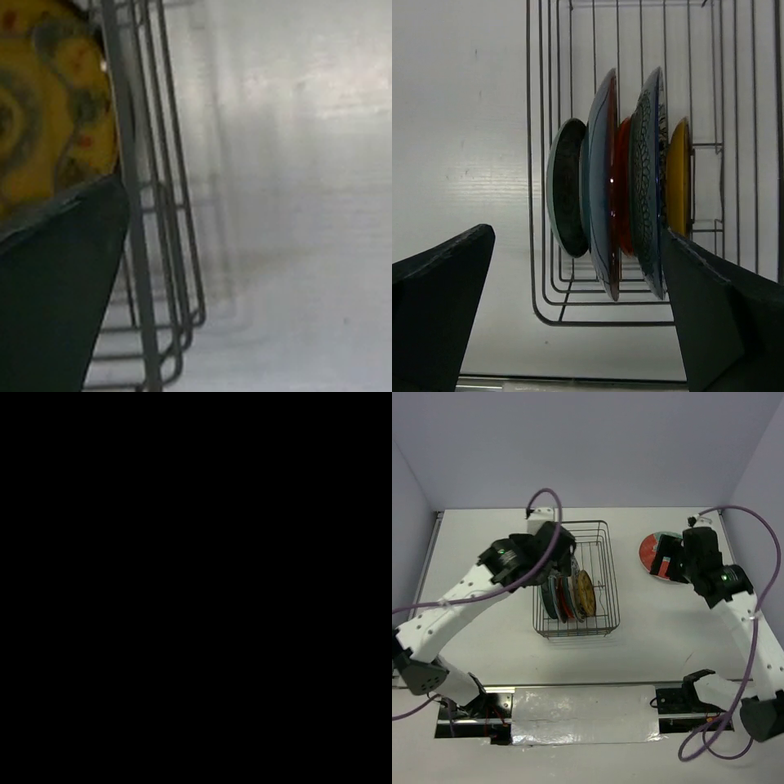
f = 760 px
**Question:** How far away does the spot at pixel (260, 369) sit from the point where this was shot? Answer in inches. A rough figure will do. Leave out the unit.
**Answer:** 17

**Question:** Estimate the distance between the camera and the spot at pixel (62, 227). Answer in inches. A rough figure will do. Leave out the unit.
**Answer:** 5

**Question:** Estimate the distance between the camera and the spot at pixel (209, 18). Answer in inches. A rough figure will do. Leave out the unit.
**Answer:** 16

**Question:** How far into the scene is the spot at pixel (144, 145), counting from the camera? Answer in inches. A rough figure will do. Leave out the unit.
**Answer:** 17

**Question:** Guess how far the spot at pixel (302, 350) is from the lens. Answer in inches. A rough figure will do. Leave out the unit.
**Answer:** 16

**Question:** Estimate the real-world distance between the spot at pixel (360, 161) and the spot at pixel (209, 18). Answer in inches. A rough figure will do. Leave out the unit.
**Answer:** 4

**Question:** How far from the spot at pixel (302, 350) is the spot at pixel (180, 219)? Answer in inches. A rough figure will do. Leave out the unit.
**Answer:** 4

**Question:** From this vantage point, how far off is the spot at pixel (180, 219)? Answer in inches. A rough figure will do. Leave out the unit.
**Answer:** 17

